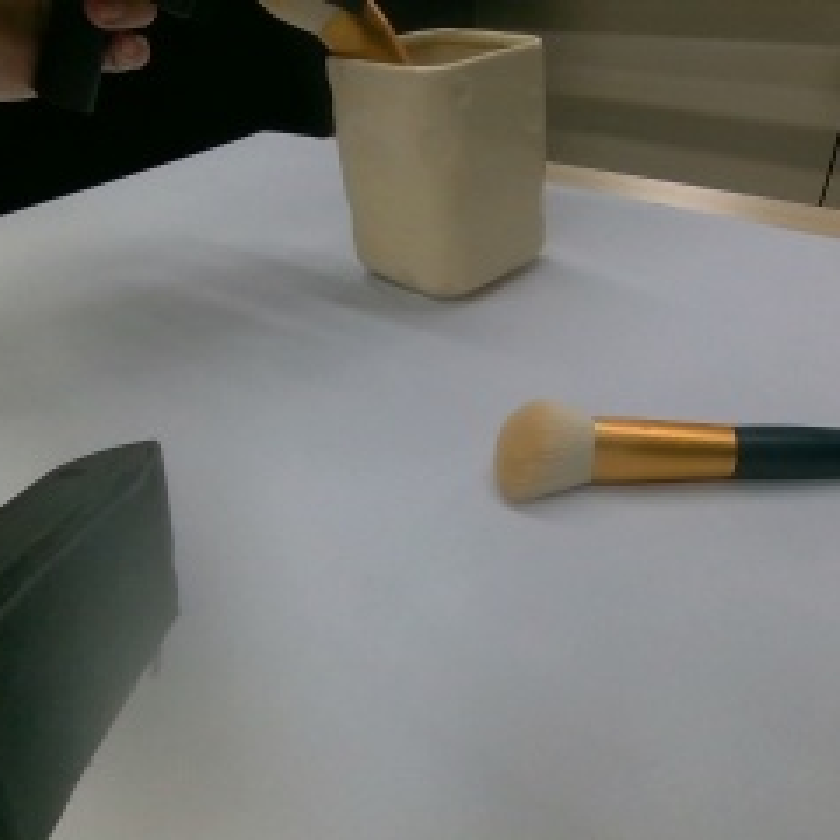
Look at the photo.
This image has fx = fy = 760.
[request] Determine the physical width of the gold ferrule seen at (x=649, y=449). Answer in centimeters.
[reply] 1.9 centimeters.
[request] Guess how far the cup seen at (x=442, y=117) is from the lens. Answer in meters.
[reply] 0.319 meters.
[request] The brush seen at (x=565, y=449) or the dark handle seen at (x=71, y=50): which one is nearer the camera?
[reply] The brush.
